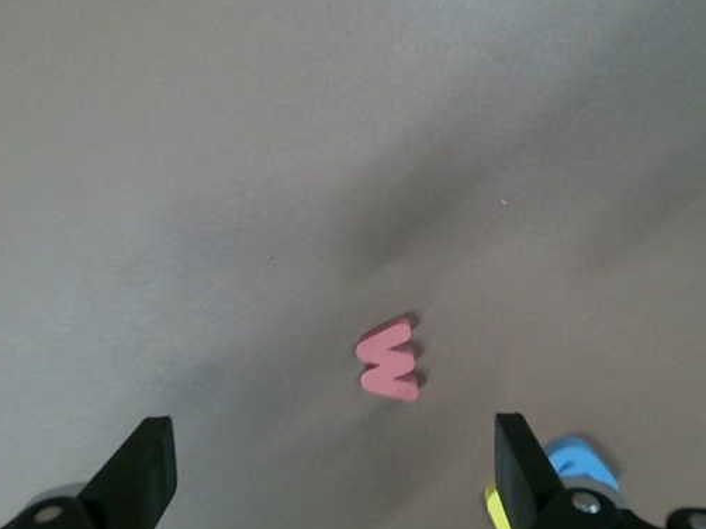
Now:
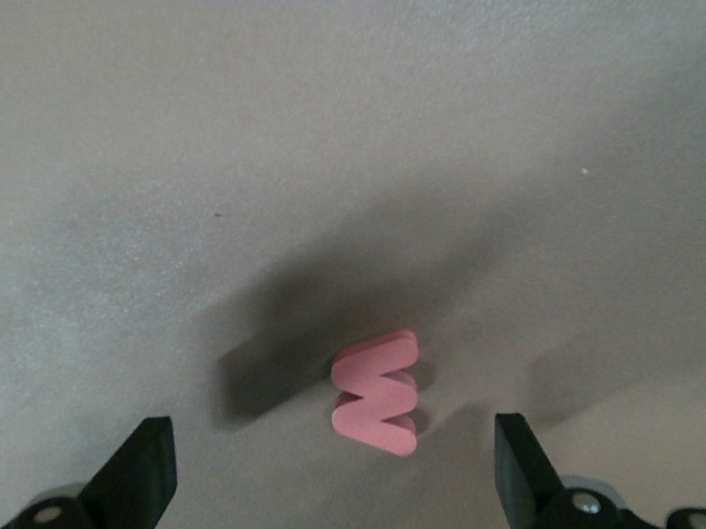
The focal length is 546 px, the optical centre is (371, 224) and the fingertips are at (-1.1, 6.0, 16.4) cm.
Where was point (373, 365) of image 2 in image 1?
[384, 342]
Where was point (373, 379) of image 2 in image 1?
[384, 352]
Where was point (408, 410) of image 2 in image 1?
[409, 370]
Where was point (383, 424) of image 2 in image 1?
[394, 381]
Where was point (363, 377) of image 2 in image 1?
[378, 351]
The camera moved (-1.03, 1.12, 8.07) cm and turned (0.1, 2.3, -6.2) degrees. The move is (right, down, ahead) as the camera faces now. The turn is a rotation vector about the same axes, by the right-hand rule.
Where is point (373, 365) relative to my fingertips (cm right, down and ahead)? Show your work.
Match in image 1: (384, 342)
Lens distortion: small
Without the rotation = (384, 342) rotated by (-0.1, -2.3, 6.2) degrees = (349, 343)
Disparity in x = 349 - 373 = -24 px
Pixels from centre = 349 - 371 = -22 px
Depth = (focal length * move right - pixels from centre * move ahead) / disparity = (546 * (-1.03) - (-22) * 8.07) / (-24) = (-562.38 - (-177.54)) / (-24) = -384.84 / (-24) = 16.0 cm
Right of the camera = (x - centre x) * depth / focal length = (373 - 371) * 16.0 / 546 = 0.1 cm
Down from the camera = (y - centre y) * depth / focal length = (365 - 224) * 16.0 / 546 = 4.1 cm
Offset = (right, down, depth) - fingertips = (0.1, 4.1, 16.0) - (-1.1, 6.0, 16.4) = (1.2, -1.9, -0.4) cm
Would the fingertips close on that exact spot? no
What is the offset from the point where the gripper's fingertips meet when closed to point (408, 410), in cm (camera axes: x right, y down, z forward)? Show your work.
Match in image 1: (409, 370)
Lens distortion: small
Without the rotation = (409, 370) rotated by (-0.1, -2.3, 6.2) degrees = (371, 373)
Disparity in x = 371 - 408 = -37 px
Pixels from centre = 371 - 371 = 0 px
Depth = (focal length * move right - pixels from centre * move ahead) / disparity = (546 * (-1.03) - 0 * 8.07) / (-37) = (-562.38 - 0) / (-37) = -562.38 / (-37) = 15.2 cm
Right of the camera = (x - centre x) * depth / focal length = (408 - 371) * 15.2 / 546 = 1.0 cm
Down from the camera = (y - centre y) * depth / focal length = (410 - 224) * 15.2 / 546 = 5.2 cm
Offset = (right, down, depth) - fingertips = (1.0, 5.2, 15.2) - (-1.1, 6.0, 16.4) = (2.1, -0.8, -1.2) cm
Would the fingertips close on that exact spot? maybe
